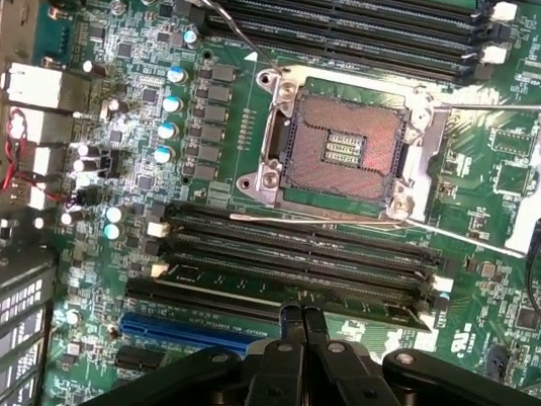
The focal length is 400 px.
From the empty CPU socket located at x=342, y=147 to point x=146, y=368 it is 16.0 centimetres.
Between point x=359, y=398 and the empty CPU socket located at x=342, y=147, the one lying at greater depth is the empty CPU socket located at x=342, y=147.
Looking at point x=322, y=356 and point x=16, y=209, the one further back is point x=16, y=209.
The Euclidean distance from point x=56, y=265 to point x=322, y=356 measures 17.6 centimetres.
